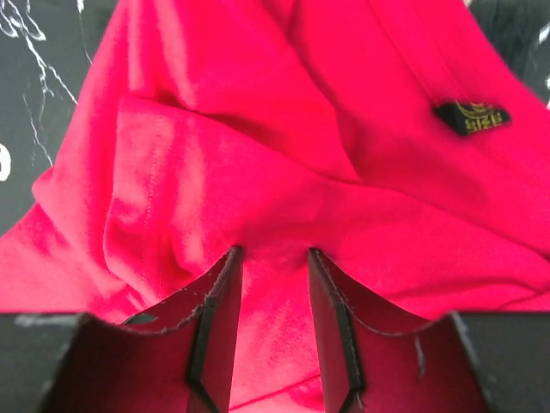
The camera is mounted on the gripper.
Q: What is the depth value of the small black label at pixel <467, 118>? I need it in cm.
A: 11.4
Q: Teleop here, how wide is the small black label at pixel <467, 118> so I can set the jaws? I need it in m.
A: 0.010
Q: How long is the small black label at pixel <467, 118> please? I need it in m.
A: 0.023
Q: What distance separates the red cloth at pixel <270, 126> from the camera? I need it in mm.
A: 128
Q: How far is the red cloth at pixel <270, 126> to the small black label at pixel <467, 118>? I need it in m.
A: 0.069
